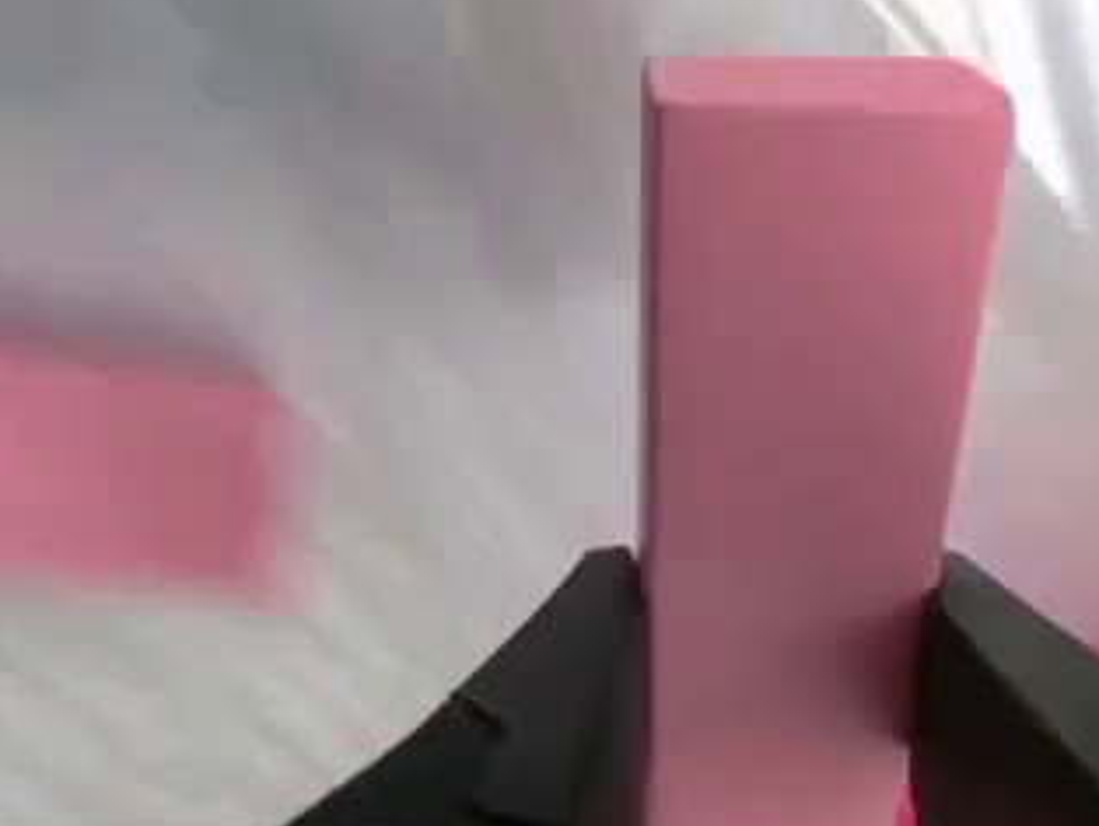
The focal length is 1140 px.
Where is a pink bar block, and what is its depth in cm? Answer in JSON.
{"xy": [820, 159], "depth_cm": 7.1}
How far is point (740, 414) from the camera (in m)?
0.08
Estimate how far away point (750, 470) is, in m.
0.08
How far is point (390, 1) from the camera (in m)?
0.12
